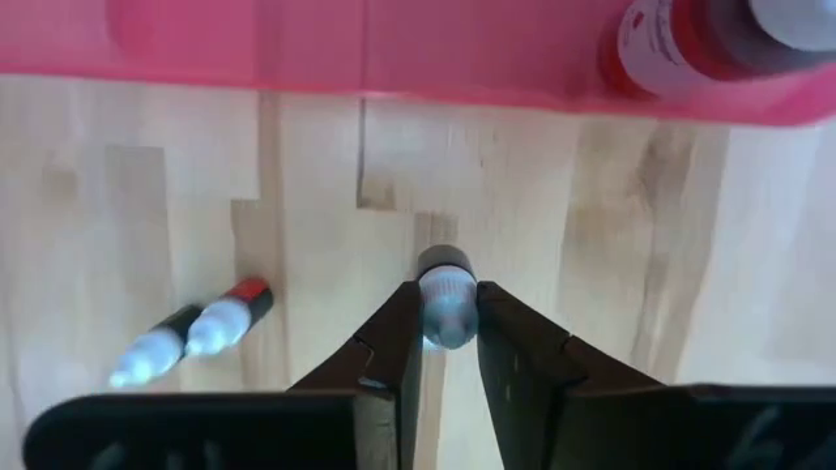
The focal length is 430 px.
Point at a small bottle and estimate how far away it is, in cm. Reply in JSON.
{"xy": [230, 315], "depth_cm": 16.4}
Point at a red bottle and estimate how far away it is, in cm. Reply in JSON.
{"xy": [683, 45], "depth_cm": 9.9}
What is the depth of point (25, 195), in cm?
19.8
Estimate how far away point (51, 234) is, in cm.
20.1
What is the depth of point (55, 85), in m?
0.184
